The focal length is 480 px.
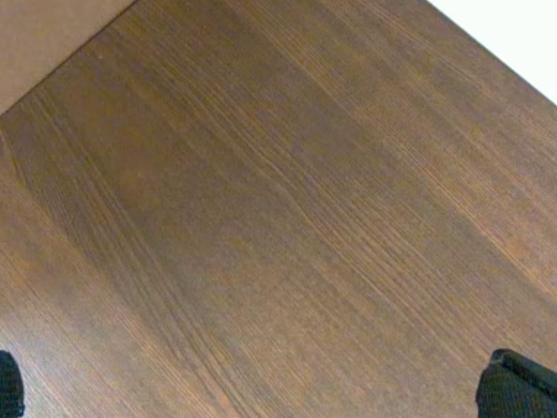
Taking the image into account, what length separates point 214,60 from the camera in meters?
0.480

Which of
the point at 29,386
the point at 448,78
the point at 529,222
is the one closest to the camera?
the point at 29,386

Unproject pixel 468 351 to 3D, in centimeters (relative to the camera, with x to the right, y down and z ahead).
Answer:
(16.4, 12.4, 41.8)

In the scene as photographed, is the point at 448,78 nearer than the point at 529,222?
No

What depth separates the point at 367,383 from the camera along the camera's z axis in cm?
41.2

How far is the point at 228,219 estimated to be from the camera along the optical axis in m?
0.444

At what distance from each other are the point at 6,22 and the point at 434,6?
16.36 inches

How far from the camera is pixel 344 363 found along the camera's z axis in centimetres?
41.6

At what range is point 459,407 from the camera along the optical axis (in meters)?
0.408

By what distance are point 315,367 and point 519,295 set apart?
0.631 feet

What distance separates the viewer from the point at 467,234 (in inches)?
17.32

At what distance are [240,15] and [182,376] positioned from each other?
36.0cm

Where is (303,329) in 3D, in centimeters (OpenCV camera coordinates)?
(2.1, 10.7, 42.2)

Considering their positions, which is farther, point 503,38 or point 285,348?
point 503,38

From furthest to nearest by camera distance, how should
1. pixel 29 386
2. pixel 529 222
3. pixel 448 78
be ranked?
1. pixel 448 78
2. pixel 529 222
3. pixel 29 386

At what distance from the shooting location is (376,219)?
17.44 inches

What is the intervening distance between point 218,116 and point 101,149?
120 millimetres

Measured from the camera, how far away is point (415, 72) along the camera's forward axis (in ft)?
1.559

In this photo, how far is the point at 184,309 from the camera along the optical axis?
426 millimetres

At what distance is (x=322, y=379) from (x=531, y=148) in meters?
0.291

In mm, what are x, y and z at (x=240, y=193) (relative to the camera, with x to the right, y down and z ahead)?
(-36, -15, 449)

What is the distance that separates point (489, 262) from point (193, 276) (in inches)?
10.52

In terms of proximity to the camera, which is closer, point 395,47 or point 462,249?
point 462,249
